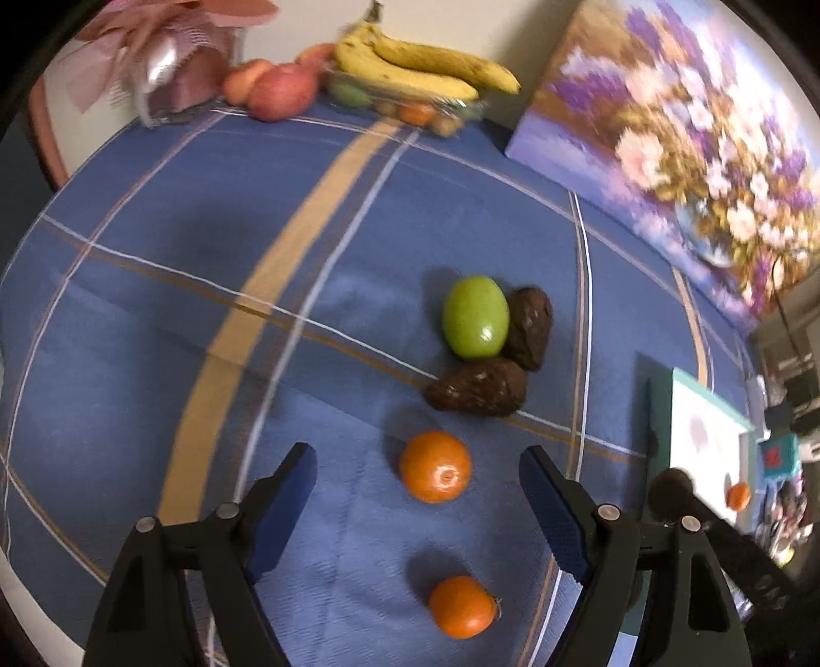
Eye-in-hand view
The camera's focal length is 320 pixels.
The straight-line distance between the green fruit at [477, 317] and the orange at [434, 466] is 8.3 cm.
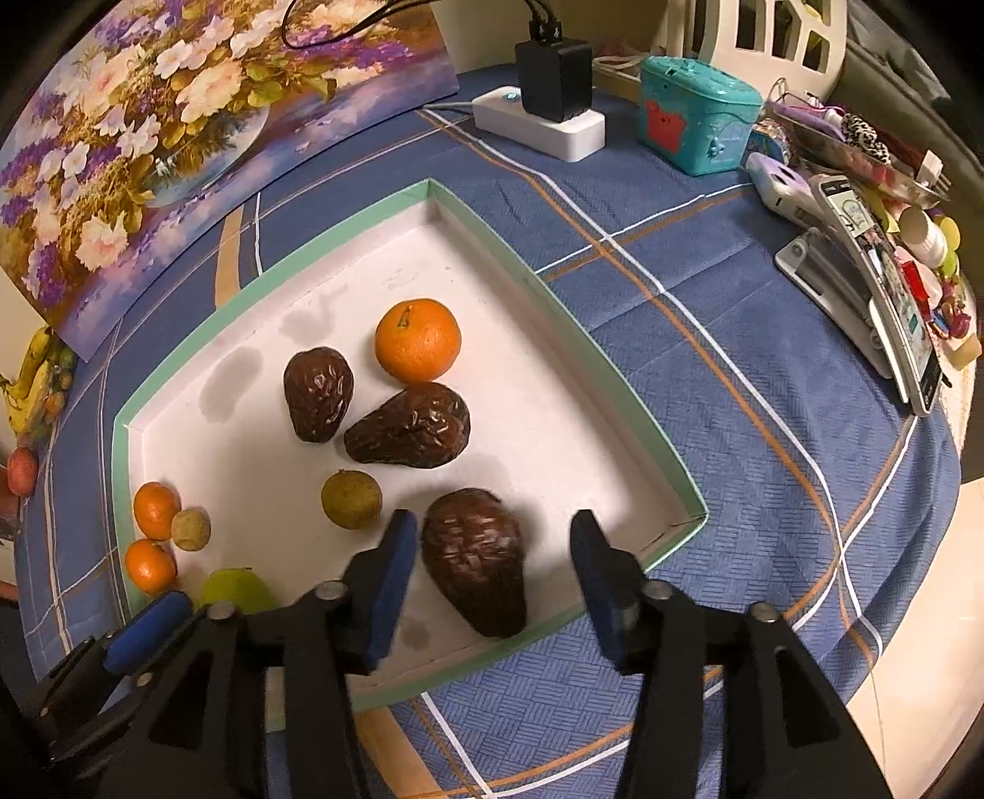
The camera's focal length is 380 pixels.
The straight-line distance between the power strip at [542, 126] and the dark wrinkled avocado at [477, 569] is 29.5 cm.
